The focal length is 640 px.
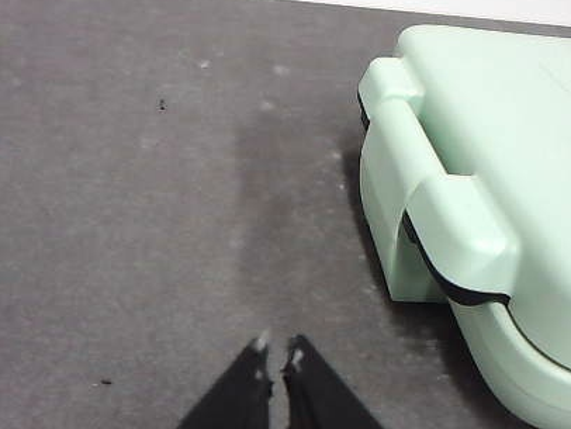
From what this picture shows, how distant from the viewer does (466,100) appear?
30.6cm

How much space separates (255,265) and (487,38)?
0.20 m

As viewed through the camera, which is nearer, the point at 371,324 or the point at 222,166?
the point at 371,324

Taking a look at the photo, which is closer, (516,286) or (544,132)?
(516,286)

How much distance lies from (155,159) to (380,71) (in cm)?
14.5

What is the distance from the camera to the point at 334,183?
394 millimetres

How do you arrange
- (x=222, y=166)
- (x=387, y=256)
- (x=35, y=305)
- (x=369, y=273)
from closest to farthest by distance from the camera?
(x=35, y=305)
(x=387, y=256)
(x=369, y=273)
(x=222, y=166)

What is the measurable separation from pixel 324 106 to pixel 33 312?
0.911 ft

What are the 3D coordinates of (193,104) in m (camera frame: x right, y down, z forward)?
(-0.066, -0.079, 0.458)

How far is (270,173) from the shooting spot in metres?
0.39

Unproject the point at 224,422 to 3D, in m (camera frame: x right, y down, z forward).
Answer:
(-0.008, 0.029, 0.088)

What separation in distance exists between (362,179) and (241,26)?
0.31 metres

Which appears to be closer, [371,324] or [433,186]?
[433,186]

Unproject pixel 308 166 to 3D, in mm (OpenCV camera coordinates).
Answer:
(15, -31, 408)

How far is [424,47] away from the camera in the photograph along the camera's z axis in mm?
361

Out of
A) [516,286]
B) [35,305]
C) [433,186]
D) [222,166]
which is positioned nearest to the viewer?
[516,286]

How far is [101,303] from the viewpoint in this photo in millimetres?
288

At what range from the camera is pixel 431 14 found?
712 millimetres

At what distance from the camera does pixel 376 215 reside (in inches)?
12.70

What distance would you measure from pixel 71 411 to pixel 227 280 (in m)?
0.10

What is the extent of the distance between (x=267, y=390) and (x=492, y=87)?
0.826 ft

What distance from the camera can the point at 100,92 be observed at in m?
0.45

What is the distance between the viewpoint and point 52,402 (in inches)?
9.60
